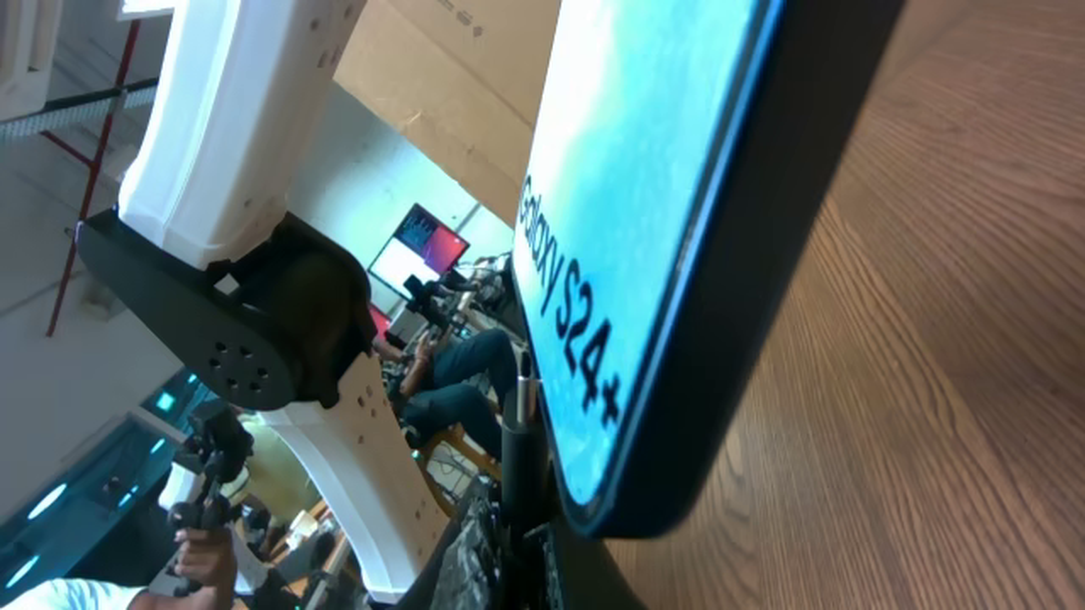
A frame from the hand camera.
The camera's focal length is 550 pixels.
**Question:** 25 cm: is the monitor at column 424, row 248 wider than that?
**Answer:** Yes

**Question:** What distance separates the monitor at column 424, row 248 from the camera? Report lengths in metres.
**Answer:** 2.816 m

